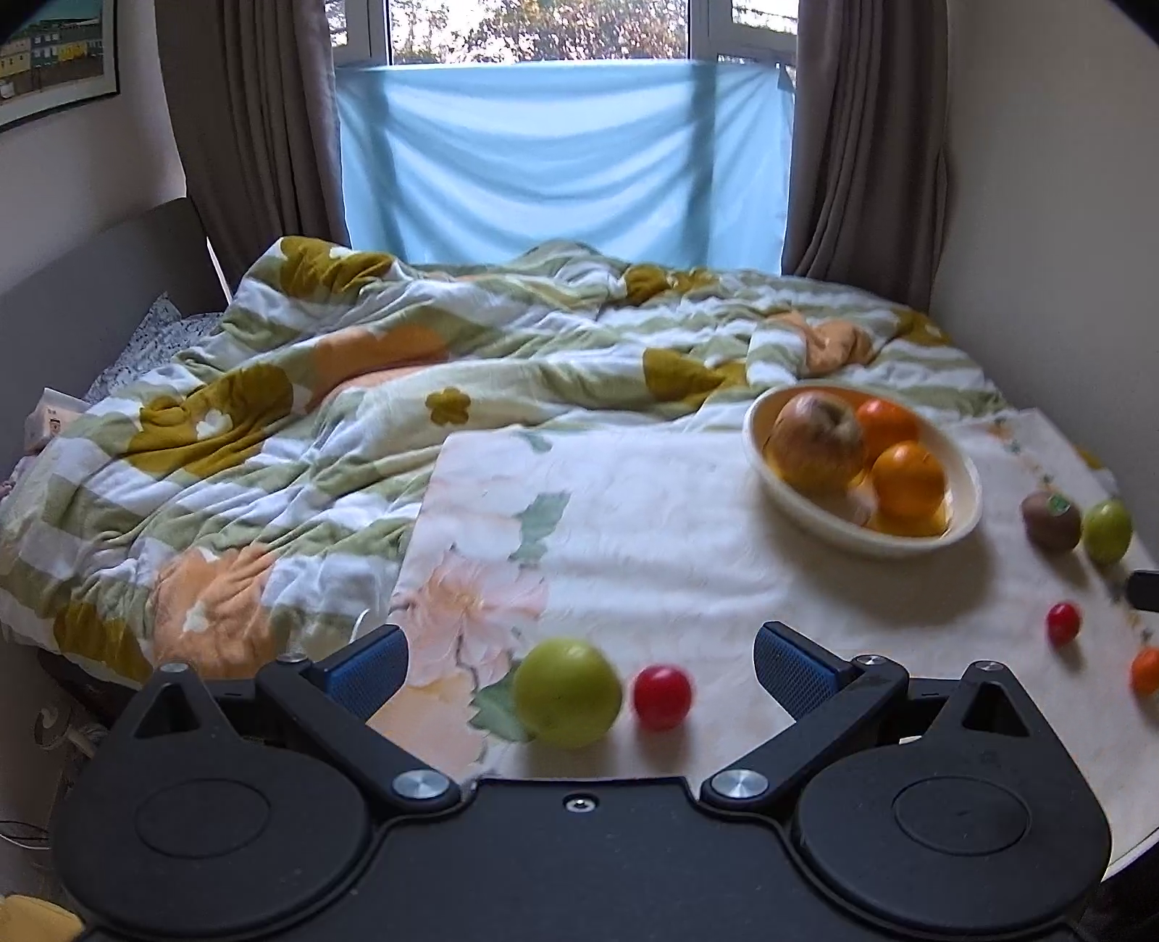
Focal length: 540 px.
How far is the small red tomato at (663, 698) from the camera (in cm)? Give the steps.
Actual size: about 2.8 cm
Edges: (632, 698), (692, 698)
Size in pixels = 692 - 632 = 60 px
Depth = focal length * actual size / size in pixels = 540 * 2.8 / 60 = 25.2 cm
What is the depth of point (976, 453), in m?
0.41
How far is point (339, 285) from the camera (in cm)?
89.5
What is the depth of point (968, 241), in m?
0.98
